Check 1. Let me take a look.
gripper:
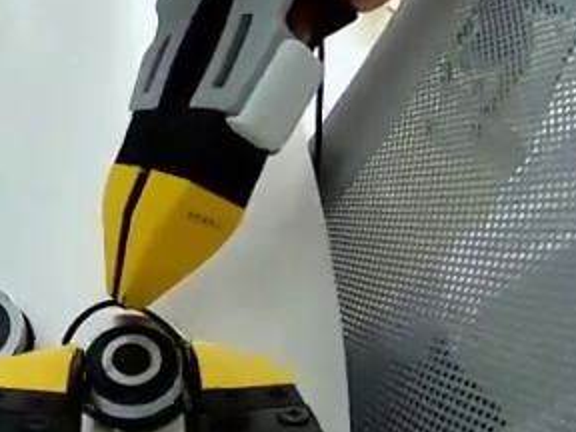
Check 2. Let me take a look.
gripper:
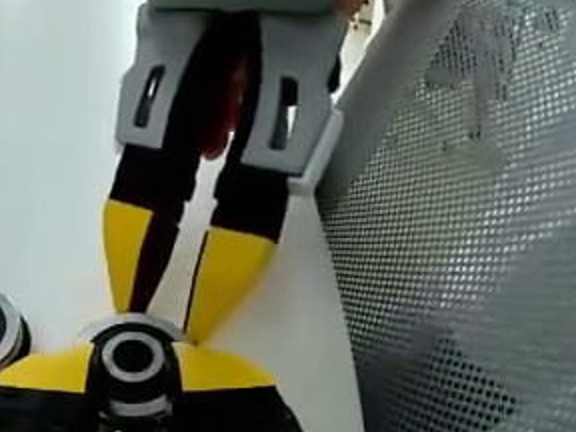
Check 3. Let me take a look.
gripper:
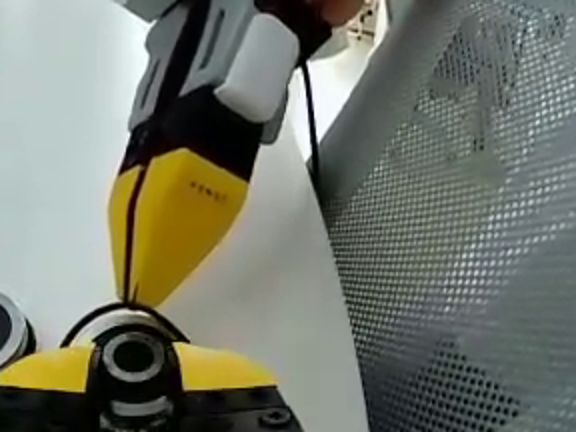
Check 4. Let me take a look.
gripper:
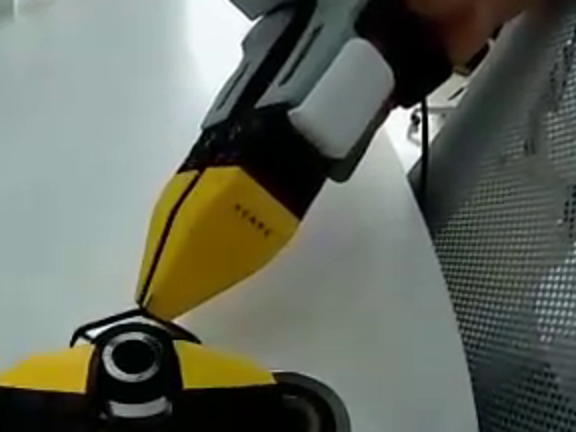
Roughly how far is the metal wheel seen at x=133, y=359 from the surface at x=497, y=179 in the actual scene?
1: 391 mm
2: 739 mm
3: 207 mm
3
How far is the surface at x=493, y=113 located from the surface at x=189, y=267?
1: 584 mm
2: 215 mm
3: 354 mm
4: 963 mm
2
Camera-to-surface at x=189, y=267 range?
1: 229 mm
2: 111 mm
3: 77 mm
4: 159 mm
2
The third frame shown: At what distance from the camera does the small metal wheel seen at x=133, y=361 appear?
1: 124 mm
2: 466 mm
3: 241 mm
1
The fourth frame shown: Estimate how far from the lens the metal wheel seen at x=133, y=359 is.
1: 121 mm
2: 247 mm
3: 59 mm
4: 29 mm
1
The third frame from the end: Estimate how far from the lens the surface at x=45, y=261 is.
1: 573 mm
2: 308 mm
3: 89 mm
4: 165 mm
4
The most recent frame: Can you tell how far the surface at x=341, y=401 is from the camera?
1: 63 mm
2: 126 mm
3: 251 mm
2
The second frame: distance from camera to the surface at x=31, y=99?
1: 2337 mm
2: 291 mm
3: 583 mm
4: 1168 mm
2
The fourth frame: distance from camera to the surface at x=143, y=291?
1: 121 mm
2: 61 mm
1
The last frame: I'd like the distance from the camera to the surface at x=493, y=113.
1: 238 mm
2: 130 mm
1
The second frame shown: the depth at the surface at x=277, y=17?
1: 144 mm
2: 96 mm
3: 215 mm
1
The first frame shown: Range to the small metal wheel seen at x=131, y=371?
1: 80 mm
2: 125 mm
2
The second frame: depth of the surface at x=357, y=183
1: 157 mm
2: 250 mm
2
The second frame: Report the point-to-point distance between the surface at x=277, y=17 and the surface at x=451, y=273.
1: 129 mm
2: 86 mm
1
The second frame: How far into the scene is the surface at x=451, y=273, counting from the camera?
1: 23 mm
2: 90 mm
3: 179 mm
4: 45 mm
3
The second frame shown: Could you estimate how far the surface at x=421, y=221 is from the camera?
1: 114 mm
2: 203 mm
2
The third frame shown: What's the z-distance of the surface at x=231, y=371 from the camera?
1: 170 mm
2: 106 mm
2
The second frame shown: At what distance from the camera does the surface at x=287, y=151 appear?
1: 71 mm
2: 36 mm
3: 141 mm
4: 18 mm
3
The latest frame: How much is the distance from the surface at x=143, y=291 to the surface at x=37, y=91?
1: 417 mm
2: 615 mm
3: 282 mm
3
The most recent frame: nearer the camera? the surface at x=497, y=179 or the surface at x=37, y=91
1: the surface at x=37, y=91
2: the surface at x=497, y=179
2
